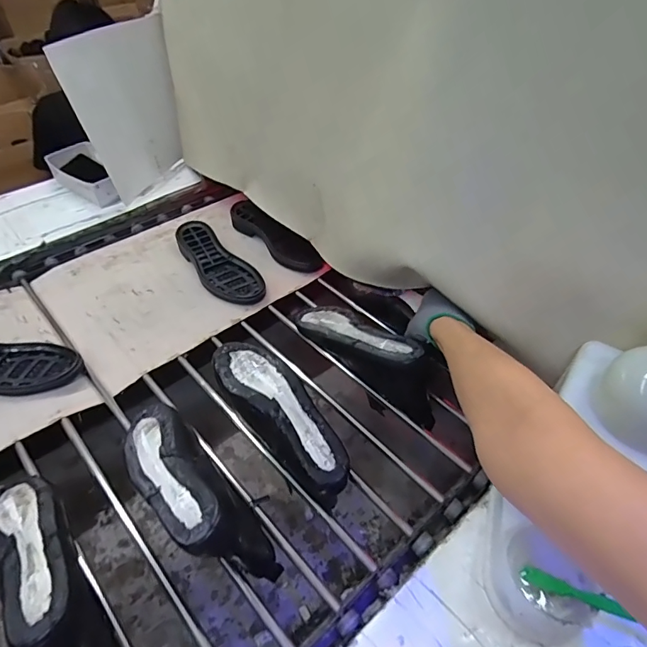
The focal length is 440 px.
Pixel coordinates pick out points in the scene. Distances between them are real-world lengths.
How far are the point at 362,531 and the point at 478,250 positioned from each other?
1.451 ft

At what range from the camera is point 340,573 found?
626 millimetres

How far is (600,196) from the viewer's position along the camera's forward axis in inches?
16.43

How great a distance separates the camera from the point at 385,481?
2.370 ft

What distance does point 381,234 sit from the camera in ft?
2.193

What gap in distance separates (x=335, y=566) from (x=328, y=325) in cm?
34.7

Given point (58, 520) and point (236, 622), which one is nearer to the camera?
point (58, 520)

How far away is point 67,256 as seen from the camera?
0.868 metres

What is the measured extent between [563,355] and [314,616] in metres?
0.467

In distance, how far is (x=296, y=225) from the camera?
797 mm

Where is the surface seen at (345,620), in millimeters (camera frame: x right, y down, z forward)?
(22, 305, 453)

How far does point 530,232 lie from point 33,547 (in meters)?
0.621

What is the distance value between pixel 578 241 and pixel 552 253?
3.4 cm

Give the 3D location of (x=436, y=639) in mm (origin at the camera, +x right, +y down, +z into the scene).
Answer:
(106, 297, 415)

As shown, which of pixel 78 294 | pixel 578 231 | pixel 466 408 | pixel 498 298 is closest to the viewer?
pixel 466 408

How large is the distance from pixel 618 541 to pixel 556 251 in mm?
334

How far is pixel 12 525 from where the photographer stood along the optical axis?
0.459 meters

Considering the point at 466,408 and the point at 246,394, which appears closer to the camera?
the point at 466,408

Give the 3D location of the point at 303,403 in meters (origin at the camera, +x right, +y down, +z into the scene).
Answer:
(-0.026, 0.102, 0.561)

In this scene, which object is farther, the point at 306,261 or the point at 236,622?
the point at 306,261

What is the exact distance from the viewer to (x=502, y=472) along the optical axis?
324 mm

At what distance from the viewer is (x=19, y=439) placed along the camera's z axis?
595 mm

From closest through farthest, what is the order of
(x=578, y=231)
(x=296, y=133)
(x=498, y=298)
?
(x=578, y=231) → (x=498, y=298) → (x=296, y=133)
